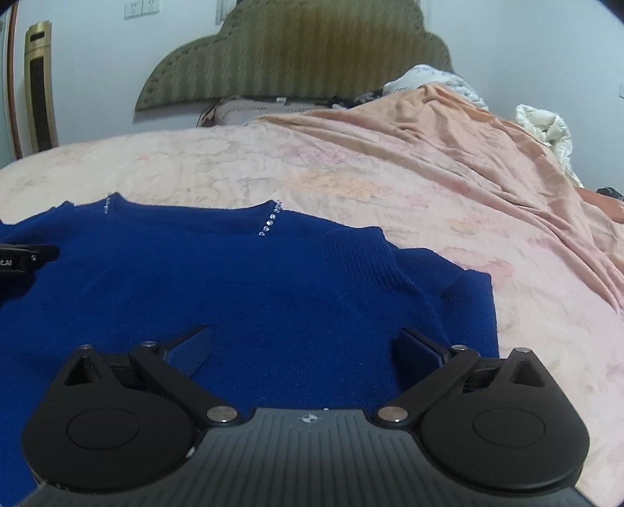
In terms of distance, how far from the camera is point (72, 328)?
127 mm

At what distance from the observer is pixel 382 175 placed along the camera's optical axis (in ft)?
1.181

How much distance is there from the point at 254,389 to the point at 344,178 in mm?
284

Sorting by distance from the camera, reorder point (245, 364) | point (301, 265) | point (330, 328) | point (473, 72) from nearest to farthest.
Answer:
1. point (245, 364)
2. point (330, 328)
3. point (301, 265)
4. point (473, 72)

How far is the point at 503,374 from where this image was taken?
0.223 ft

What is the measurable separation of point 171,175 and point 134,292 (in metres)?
0.222

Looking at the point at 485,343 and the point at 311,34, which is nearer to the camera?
the point at 485,343

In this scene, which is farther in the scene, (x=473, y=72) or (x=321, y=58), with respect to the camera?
(x=473, y=72)

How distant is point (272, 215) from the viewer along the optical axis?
24.4cm

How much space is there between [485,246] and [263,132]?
0.439m

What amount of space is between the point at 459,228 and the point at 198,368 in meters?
0.262

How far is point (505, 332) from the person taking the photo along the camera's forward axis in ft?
0.538

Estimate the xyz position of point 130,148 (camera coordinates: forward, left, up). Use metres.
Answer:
(0.430, 0.327, 0.205)

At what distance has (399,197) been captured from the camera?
0.316m

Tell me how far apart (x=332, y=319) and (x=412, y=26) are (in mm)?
1816

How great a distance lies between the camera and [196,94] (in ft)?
3.613

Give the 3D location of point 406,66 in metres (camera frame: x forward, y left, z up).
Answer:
(1.343, -0.566, 1.123)

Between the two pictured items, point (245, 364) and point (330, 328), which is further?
point (330, 328)

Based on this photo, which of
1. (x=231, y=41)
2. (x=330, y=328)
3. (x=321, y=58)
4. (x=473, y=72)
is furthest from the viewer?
(x=473, y=72)

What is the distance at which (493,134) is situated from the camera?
0.494 metres

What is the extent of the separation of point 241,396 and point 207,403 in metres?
0.061

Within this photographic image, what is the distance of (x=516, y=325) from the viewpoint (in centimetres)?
16.8

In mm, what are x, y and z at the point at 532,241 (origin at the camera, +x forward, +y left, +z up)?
(258, -253, 22)
